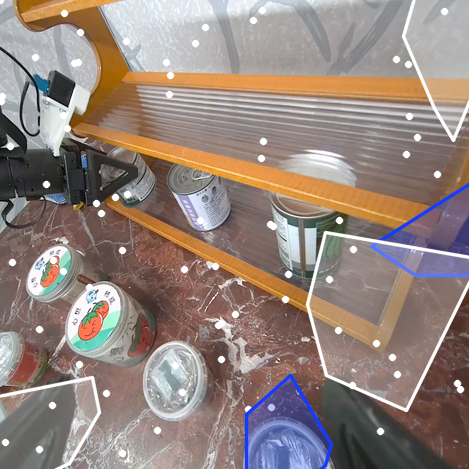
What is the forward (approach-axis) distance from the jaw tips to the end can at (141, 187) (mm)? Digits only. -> 347
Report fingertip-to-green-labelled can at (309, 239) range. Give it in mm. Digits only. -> 198
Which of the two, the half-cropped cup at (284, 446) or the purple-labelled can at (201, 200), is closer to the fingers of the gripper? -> half-cropped cup
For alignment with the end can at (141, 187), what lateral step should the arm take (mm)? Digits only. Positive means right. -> -92
